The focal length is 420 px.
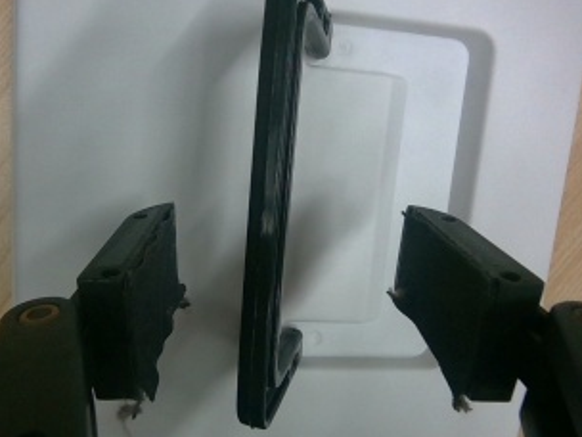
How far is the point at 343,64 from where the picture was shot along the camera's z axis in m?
0.136

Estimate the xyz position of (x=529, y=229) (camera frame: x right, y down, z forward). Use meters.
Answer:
(0.083, 0.004, 0.154)

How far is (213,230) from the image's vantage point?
132mm

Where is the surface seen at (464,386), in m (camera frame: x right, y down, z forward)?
(0.032, 0.031, 0.080)

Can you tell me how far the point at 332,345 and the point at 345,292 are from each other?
0.020m

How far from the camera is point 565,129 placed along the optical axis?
15.2 centimetres

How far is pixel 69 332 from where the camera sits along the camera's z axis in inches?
2.42

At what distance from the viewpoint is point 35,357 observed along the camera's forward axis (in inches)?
2.22

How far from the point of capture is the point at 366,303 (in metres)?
0.149

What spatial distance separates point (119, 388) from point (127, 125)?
0.084m

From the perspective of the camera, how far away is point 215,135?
0.431 feet

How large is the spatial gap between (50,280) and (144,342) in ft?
0.243

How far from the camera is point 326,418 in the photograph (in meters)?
0.150

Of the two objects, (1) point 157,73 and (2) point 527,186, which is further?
(2) point 527,186

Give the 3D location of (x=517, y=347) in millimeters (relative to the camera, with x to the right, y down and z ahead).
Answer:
(40, 23, 77)

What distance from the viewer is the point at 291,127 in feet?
0.315

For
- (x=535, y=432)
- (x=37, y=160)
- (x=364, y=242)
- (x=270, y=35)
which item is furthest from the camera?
(x=364, y=242)

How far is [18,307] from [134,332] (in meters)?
0.020

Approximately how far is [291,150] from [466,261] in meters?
0.044

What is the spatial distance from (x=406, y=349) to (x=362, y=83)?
0.311 feet

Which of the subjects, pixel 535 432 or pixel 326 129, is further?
pixel 326 129

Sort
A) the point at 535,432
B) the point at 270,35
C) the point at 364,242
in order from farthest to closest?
the point at 364,242 → the point at 270,35 → the point at 535,432

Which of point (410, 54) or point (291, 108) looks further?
point (410, 54)
